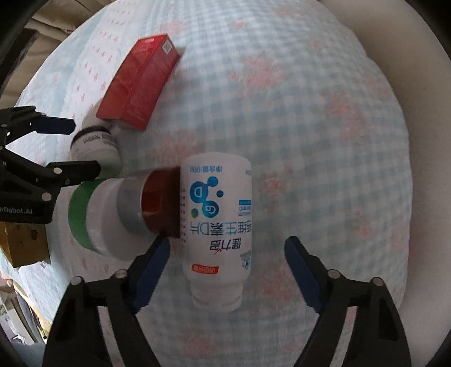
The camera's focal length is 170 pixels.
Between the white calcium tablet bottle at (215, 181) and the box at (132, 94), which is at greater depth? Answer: box
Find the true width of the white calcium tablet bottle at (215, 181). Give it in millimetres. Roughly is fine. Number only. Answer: 50
